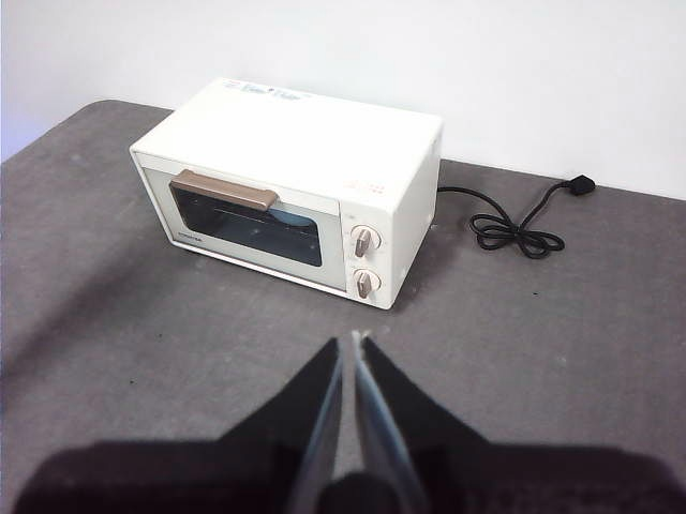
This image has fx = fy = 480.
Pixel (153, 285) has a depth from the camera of 0.72 m.
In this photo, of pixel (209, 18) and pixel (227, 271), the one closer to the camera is pixel (227, 271).
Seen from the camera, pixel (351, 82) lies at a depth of 0.87 m.
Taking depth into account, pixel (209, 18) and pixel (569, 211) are 0.72 m apart.
